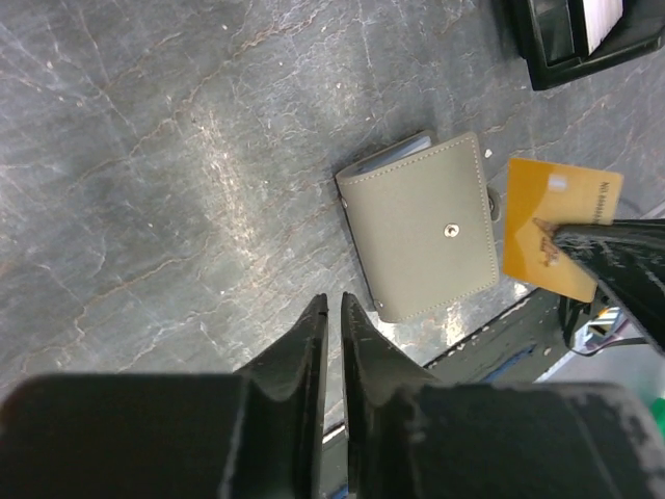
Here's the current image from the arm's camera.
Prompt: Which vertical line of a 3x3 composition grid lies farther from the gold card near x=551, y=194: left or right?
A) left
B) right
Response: A

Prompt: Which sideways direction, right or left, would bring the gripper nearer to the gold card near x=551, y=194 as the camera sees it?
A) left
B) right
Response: B

